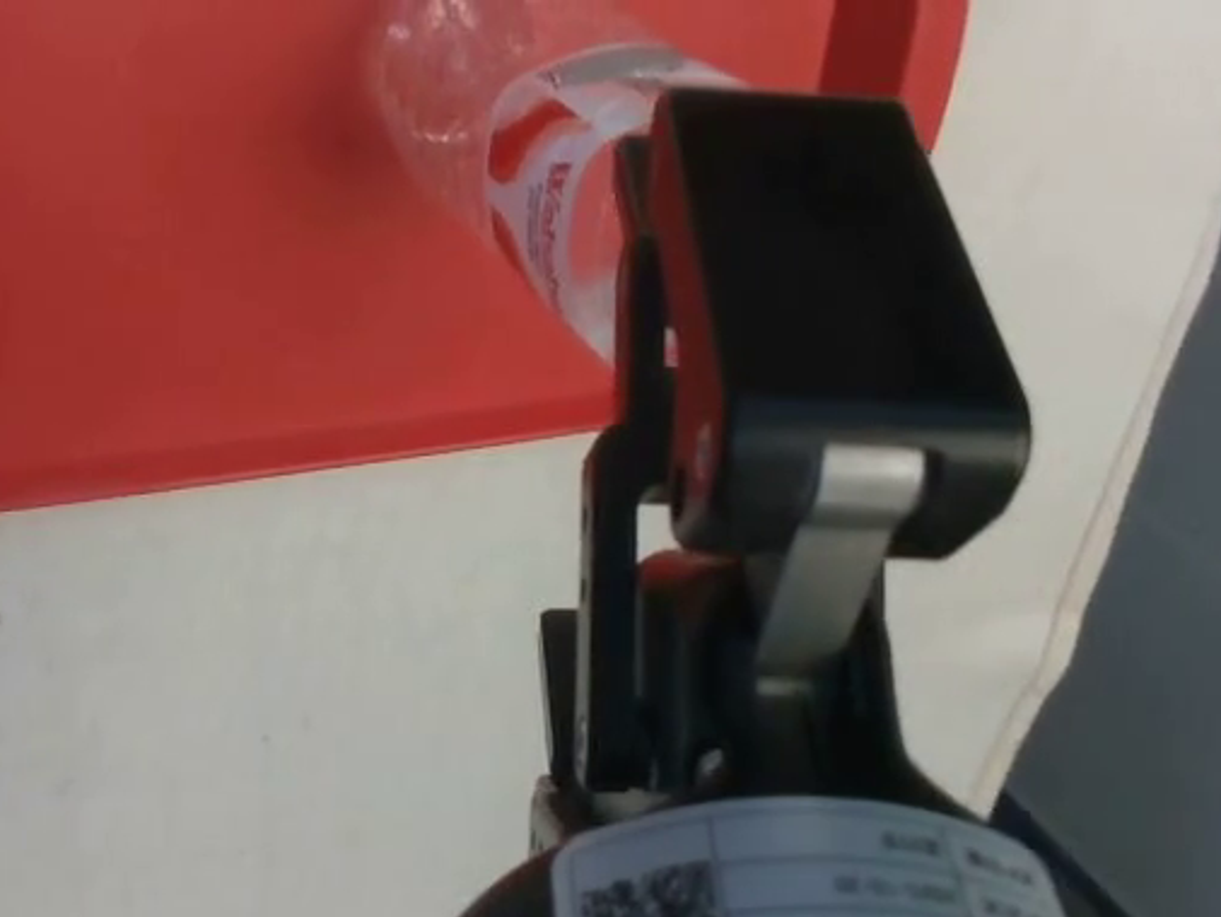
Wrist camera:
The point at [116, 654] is 0.0cm above the work surface.
